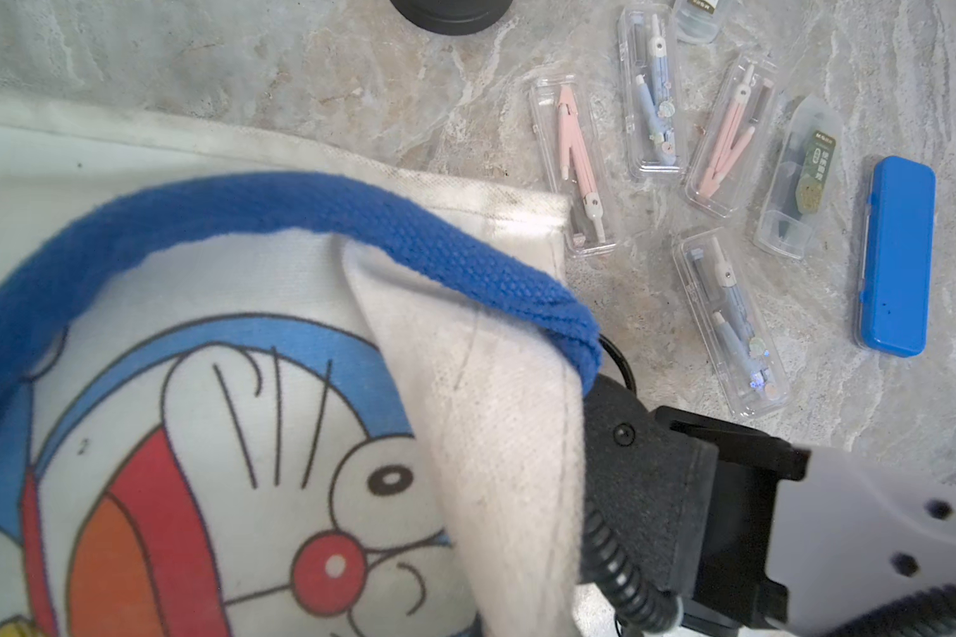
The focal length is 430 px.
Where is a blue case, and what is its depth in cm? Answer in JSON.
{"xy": [894, 296], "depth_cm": 34.0}
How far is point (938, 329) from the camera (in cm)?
35.8
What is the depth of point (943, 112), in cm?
38.9
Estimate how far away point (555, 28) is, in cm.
35.2
